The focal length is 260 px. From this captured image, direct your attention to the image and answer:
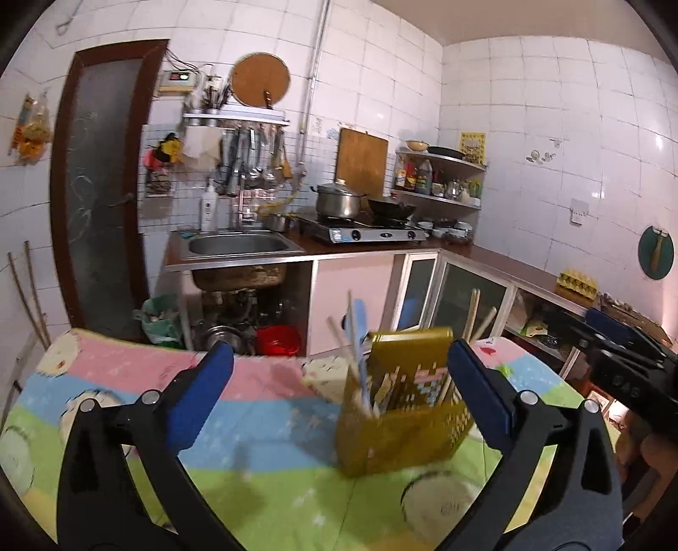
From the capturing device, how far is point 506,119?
4.968 feet

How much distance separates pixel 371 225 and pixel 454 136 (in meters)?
1.33

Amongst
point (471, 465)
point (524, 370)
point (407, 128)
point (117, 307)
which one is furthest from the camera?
point (407, 128)

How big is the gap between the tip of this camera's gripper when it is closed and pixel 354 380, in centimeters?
12.7

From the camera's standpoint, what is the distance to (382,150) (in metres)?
1.80

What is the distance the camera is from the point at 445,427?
0.23 m

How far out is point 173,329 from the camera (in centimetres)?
101.2

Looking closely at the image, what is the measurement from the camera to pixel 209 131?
104.5cm

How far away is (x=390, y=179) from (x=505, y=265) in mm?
1077

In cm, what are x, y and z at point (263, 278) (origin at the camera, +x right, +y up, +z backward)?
(-32.5, -3.5, -110.0)

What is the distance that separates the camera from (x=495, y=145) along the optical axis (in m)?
1.66

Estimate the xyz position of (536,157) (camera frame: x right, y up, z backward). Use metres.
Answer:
(1.458, 0.826, -1.387)

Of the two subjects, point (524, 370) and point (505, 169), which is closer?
point (524, 370)

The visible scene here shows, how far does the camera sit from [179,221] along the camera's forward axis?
4.062ft

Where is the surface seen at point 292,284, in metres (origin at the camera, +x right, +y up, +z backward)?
(-0.233, -0.071, -1.314)

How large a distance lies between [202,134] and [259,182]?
42.9cm

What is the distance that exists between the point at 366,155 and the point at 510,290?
4.274ft

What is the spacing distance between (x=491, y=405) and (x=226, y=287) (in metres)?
1.09

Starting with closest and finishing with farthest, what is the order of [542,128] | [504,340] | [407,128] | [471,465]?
[471,465]
[504,340]
[542,128]
[407,128]

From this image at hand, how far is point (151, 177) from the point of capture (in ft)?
3.09

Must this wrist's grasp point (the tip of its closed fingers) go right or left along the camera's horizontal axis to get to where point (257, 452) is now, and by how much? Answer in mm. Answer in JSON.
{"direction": "left", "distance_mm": 99}

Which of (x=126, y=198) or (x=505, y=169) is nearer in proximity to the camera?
(x=126, y=198)

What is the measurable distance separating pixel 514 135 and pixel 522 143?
93mm

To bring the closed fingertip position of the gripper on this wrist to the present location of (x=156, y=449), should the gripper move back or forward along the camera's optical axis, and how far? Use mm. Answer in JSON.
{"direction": "back", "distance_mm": 88}

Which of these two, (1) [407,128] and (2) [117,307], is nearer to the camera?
(2) [117,307]

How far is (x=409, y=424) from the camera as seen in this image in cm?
21.3

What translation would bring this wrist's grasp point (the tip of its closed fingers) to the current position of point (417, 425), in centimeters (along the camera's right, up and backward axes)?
(7.7, -11.8, -8.6)
